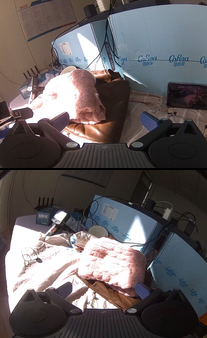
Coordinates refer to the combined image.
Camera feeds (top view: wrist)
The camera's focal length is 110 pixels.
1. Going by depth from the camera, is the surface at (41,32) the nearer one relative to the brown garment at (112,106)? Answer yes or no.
No.
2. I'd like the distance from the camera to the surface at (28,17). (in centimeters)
The surface at (28,17) sits about 145.6 centimeters away.
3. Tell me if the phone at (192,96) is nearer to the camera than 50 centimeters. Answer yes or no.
Yes.
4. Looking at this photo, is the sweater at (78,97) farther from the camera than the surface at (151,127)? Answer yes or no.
Yes.
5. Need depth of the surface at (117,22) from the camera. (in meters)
The surface at (117,22) sits about 0.269 meters away.
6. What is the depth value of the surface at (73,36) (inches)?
The depth is 17.7 inches.
